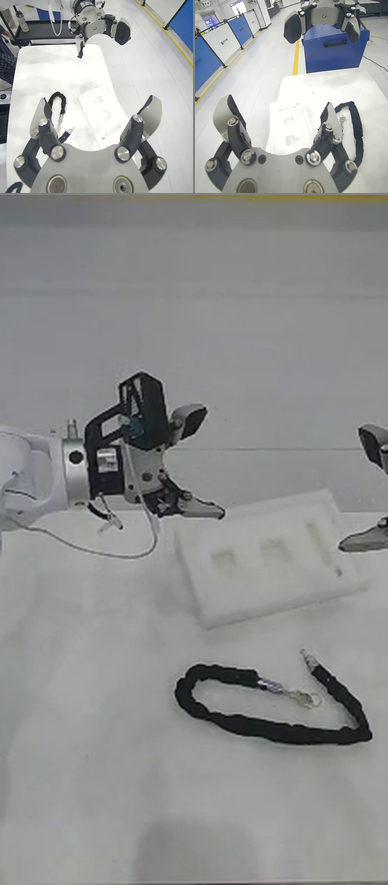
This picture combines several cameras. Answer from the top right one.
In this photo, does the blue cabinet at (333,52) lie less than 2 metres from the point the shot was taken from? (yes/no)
yes
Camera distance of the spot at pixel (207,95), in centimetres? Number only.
193.0
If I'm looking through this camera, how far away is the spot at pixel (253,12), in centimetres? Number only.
429.4
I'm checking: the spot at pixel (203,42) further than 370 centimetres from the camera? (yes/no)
no
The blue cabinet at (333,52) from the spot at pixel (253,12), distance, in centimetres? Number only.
603.8
